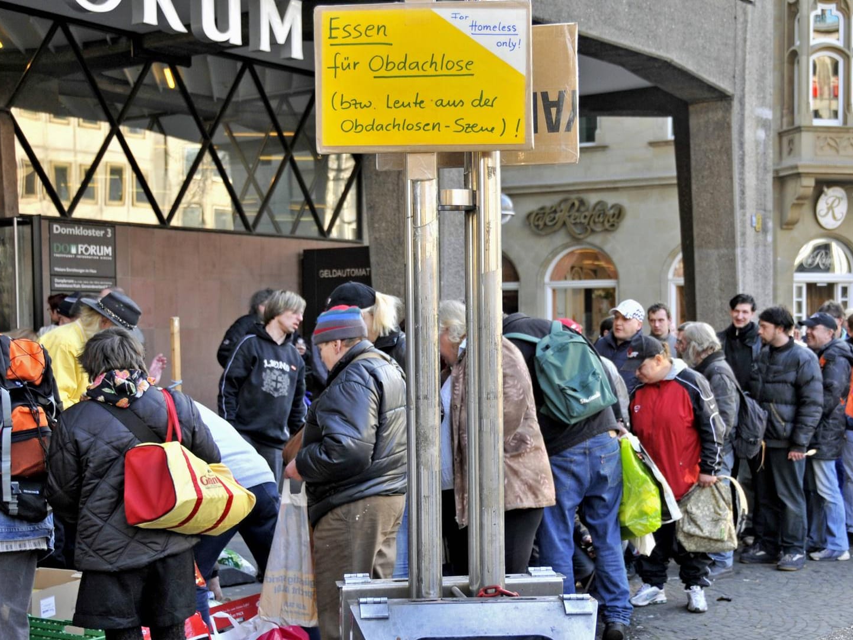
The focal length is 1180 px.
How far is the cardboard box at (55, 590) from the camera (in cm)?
590.2
